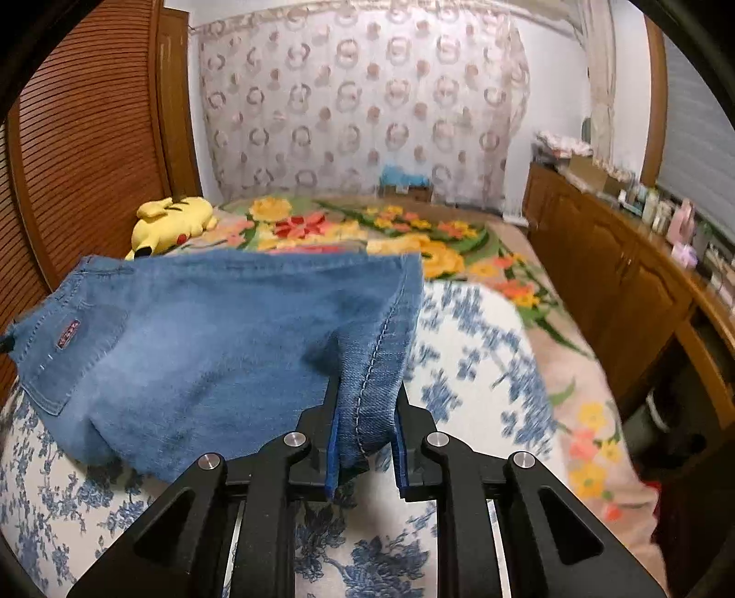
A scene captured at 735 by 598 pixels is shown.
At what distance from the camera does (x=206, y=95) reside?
135.3 cm

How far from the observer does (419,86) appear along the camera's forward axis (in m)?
1.32

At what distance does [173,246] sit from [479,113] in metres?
1.79

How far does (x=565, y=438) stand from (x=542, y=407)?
0.33m

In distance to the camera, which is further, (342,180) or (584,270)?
(342,180)

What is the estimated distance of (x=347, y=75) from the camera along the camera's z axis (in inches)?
51.59

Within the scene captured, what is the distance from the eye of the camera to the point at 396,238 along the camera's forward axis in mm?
972

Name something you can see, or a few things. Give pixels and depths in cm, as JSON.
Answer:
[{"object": "yellow toy", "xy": [172, 223], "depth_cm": 81.2}]

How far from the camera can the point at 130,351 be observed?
194 mm

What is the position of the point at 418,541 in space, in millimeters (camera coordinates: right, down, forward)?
(32, 137, 135)

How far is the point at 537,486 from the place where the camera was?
0.06m

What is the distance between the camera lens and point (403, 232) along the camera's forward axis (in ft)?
3.33

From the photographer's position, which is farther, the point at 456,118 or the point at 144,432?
the point at 456,118

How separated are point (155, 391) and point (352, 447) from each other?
17.2 centimetres

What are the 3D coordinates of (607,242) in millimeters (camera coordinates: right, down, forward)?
(1071, -331, 915)

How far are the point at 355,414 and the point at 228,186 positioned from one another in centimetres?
227.1

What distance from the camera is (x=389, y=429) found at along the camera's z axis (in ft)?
0.30
